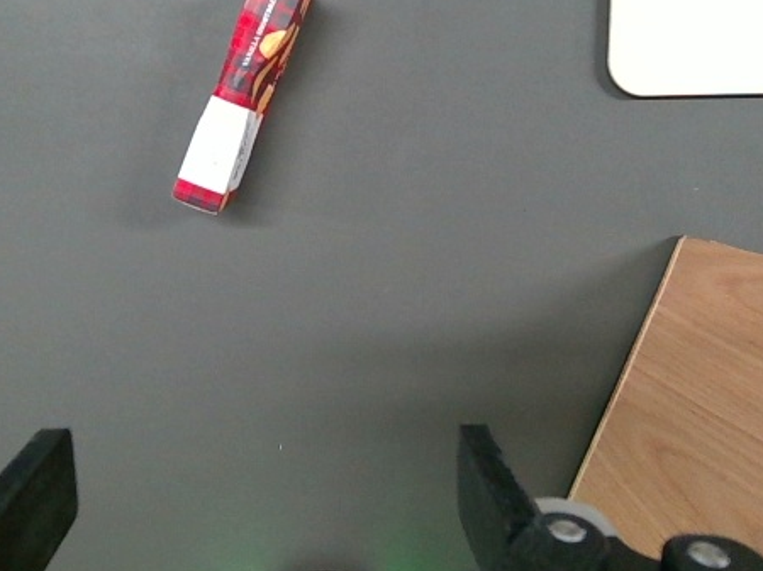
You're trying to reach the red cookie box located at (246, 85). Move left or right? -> left
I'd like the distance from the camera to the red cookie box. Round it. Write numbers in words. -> fifty-two centimetres
